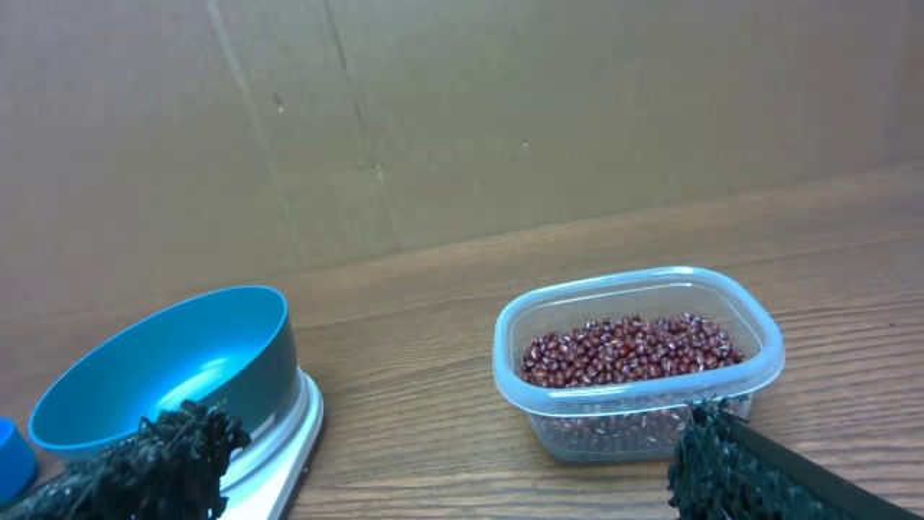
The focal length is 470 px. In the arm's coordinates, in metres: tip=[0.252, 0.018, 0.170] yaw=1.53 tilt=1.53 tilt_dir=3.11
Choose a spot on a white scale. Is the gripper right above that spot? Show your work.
White scale: pixel (276, 439)
Going straight down, the gripper lands: below the image
Offset right in the image ~ -0.163 m
Offset up in the image ~ 0.158 m
Image right, in the arm's axes = (cos(yaw), sin(yaw)) = (cos(1.53), sin(1.53)) = (0.041, 0.999)
Image up, in the arm's axes = (-sin(yaw), cos(yaw)) = (-0.999, 0.041)
Move = offset right * image right + offset up * image up = -0.163 * (0.041, 0.999) + 0.158 * (-0.999, 0.041) = (-0.165, -0.156) m
Target = tip + move = (0.252, 0.018) + (-0.165, -0.156) = (0.087, -0.138) m
Distance to move = sqrt((-0.165)**2 + (-0.156)**2) = 0.227 m
Lined up (within 0.02 m)? 0.227 >= 0.02, so no
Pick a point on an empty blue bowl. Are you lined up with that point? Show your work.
Empty blue bowl: pixel (163, 367)
Going straight down, the gripper lands: below the image
Offset right in the image ~ -0.278 m
Offset up in the image ~ 0.229 m
Image right, in the arm's axes = (cos(yaw), sin(yaw)) = (cos(1.53), sin(1.53)) = (0.041, 0.999)
Image up, in the arm's axes = (-sin(yaw), cos(yaw)) = (-0.999, 0.041)
Move = offset right * image right + offset up * image up = -0.278 * (0.041, 0.999) + 0.229 * (-0.999, 0.041) = (-0.240, -0.268) m
Target = tip + move = (0.252, 0.018) + (-0.240, -0.268) = (0.012, -0.250) m
Distance to move = sqrt((-0.240)**2 + (-0.268)**2) = 0.360 m
Lined up (within 0.02 m)? 0.360 >= 0.02, so no
